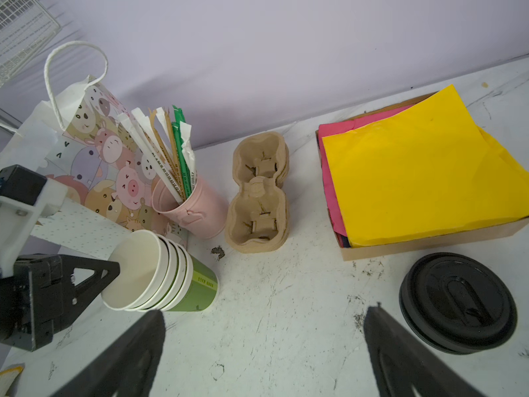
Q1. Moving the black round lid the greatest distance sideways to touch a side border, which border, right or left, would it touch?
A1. Left

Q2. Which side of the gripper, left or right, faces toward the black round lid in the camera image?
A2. Right

